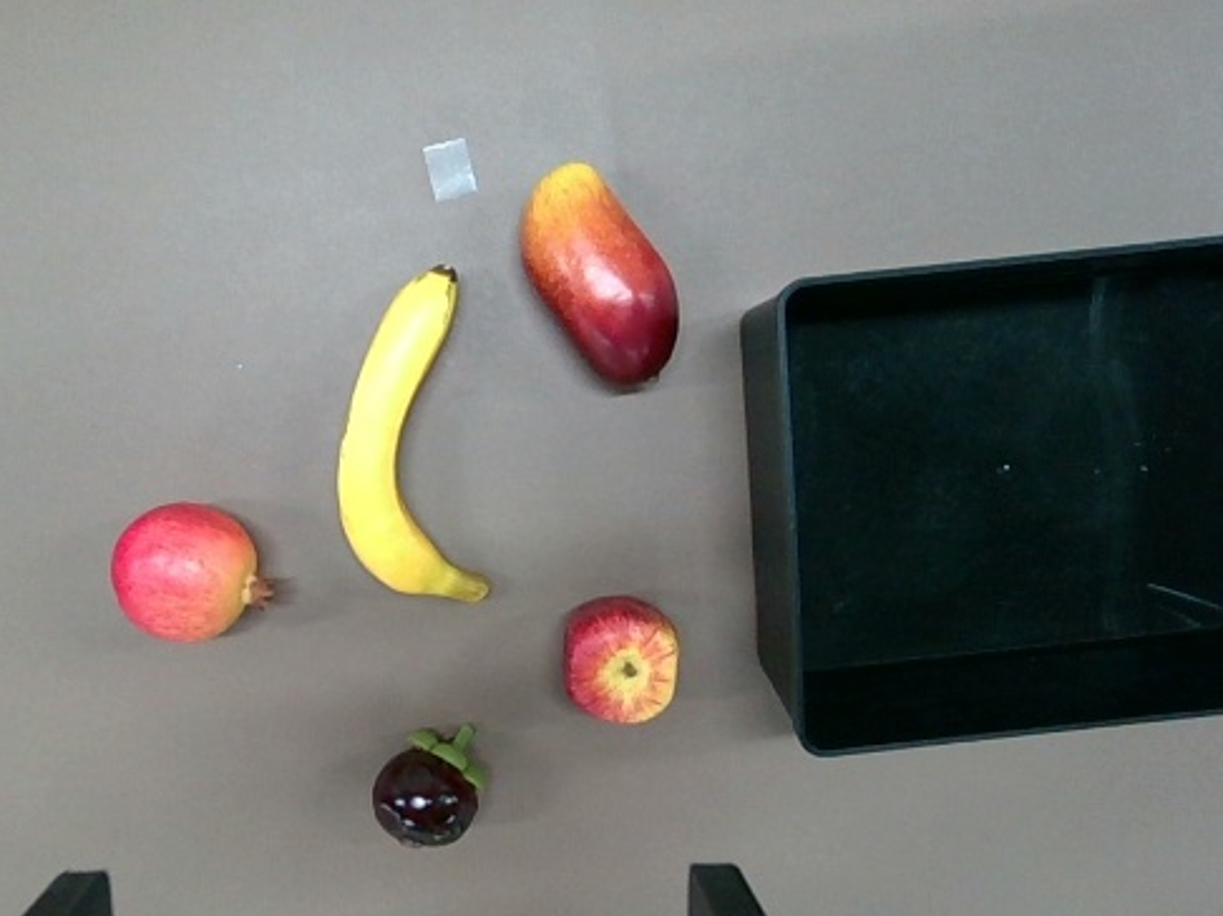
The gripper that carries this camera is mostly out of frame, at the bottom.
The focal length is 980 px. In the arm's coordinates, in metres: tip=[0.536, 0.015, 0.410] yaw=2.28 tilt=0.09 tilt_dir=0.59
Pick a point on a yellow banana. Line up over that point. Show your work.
Yellow banana: pixel (386, 434)
Where the gripper would land: (458, 501)
Error right in the image ≈ -0.037 m
Error up in the image ≈ 0.044 m
Image right, in the arm's axes = (cos(yaw), sin(yaw)) = (cos(2.28), sin(2.28)) = (-0.651, 0.759)
Image up, in the arm's axes = (-sin(yaw), cos(yaw)) = (-0.759, -0.651)
Move = error right × image right + error up × image up = -0.037 × (-0.651, 0.759) + 0.044 × (-0.759, -0.651) = (-0.009, -0.057) m
Goal = tip + move = (0.536, 0.015) + (-0.009, -0.057) = (0.527, -0.042) m
Distance to move = √((-0.009)² + (-0.057)²) = 0.058 m
Lined up before the move (within 0.02 m)? 0.058 ≥ 0.02, so no
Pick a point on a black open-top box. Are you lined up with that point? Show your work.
Black open-top box: pixel (778, 514)
Where the gripper would land: (458, 501)
Error right in the image ≈ 0.164 m
Error up in the image ≈ 0.003 m
Image right, in the arm's axes = (cos(yaw), sin(yaw)) = (cos(2.28), sin(2.28)) = (-0.651, 0.759)
Image up, in the arm's axes = (-sin(yaw), cos(yaw)) = (-0.759, -0.651)
Move = error right × image right + error up × image up = 0.164 × (-0.651, 0.759) + 0.003 × (-0.759, -0.651) = (-0.109, 0.123) m
Goal = tip + move = (0.536, 0.015) + (-0.109, 0.123) = (0.427, 0.138) m
Distance to move = √((-0.109)² + 0.123²) = 0.164 m
Lined up (within 0.02 m)? 0.164 ≥ 0.02, so no
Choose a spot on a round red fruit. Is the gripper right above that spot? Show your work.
Round red fruit: pixel (184, 572)
Where the gripper would land: (458, 501)
Error right in the image ≈ -0.143 m
Error up in the image ≈ -0.024 m
Image right, in the arm's axes = (cos(yaw), sin(yaw)) = (cos(2.28), sin(2.28)) = (-0.651, 0.759)
Image up, in the arm's axes = (-sin(yaw), cos(yaw)) = (-0.759, -0.651)
Move = error right × image right + error up × image up = -0.143 × (-0.651, 0.759) + (-0.024) × (-0.759, -0.651) = (0.111, -0.093) m
Goal = tip + move = (0.536, 0.015) + (0.111, -0.093) = (0.647, -0.078) m
Distance to move = √(0.111² + (-0.093)²) = 0.145 m
Lined up (within 0.02 m)? 0.145 ≥ 0.02, so no
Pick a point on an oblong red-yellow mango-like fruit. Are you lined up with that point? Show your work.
Oblong red-yellow mango-like fruit: pixel (597, 275)
Where the gripper would land: (458, 501)
Error right in the image ≈ 0.075 m
Error up in the image ≈ 0.124 m
Image right, in the arm's axes = (cos(yaw), sin(yaw)) = (cos(2.28), sin(2.28)) = (-0.651, 0.759)
Image up, in the arm's axes = (-sin(yaw), cos(yaw)) = (-0.759, -0.651)
Move = error right × image right + error up × image up = 0.075 × (-0.651, 0.759) + 0.124 × (-0.759, -0.651) = (-0.143, -0.024) m
Goal = tip + move = (0.536, 0.015) + (-0.143, -0.024) = (0.393, -0.009) m
Distance to move = √((-0.143)² + (-0.024)²) = 0.145 m
Lined up (within 0.02 m)? 0.145 ≥ 0.02, so no
